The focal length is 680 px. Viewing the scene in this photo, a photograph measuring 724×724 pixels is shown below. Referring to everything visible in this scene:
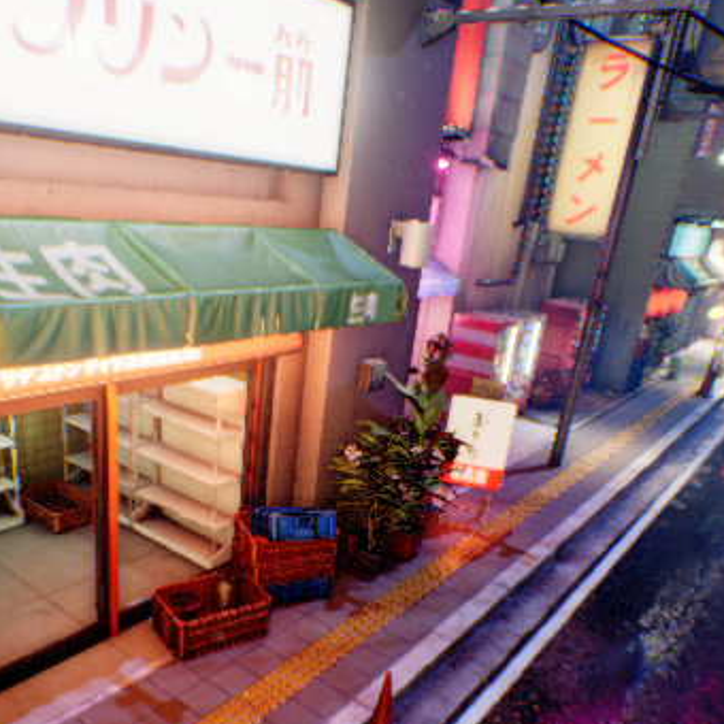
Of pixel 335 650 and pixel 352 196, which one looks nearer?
pixel 335 650

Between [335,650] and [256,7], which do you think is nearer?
[256,7]

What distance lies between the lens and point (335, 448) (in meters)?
7.39

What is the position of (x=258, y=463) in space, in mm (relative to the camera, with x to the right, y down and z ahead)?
(-1084, 1074, 6914)

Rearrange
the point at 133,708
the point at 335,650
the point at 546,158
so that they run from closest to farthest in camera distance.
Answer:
the point at 133,708 < the point at 335,650 < the point at 546,158

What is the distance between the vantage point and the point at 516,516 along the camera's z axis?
948cm

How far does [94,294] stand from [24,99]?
1.17 m

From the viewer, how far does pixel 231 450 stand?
7.18 metres

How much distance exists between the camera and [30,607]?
591cm

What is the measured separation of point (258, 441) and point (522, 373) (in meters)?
8.94

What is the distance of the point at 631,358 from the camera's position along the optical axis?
18145mm

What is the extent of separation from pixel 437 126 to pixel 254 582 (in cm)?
502

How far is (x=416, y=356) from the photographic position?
44.4ft

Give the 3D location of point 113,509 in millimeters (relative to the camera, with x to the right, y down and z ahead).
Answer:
(-2085, 1247, 5418)

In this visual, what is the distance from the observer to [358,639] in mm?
6123

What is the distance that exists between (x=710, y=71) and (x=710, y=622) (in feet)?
22.6

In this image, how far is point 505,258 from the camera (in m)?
14.6

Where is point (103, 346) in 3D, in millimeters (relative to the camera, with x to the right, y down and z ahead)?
(-1458, -72, 3777)

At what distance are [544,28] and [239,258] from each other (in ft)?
33.0

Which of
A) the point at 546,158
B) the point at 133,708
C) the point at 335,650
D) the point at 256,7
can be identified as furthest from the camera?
the point at 546,158

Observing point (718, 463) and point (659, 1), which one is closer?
point (659, 1)

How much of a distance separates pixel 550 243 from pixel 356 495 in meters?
10.6

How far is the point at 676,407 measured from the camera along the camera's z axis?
17.1 metres
